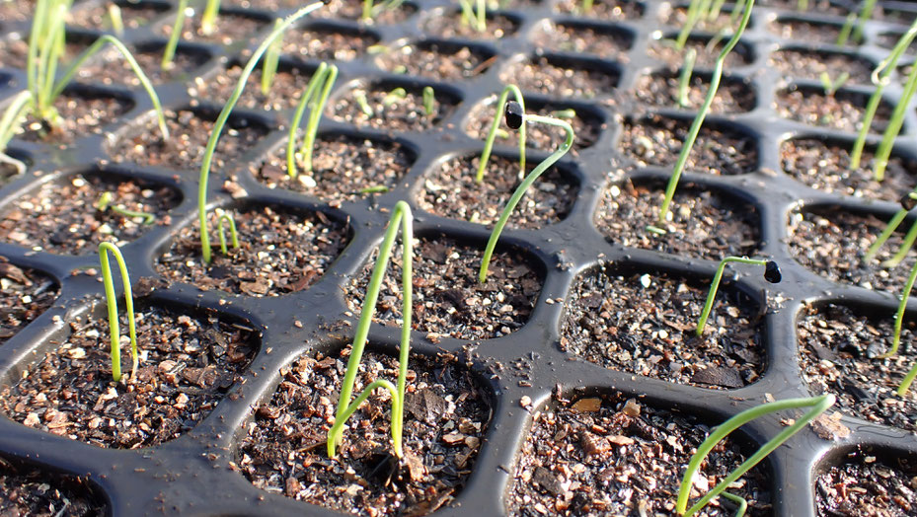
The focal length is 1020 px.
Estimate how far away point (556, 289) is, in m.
0.191
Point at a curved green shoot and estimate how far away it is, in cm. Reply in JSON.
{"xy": [363, 333], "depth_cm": 14.7}
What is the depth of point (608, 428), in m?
0.169
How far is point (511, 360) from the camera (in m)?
0.175
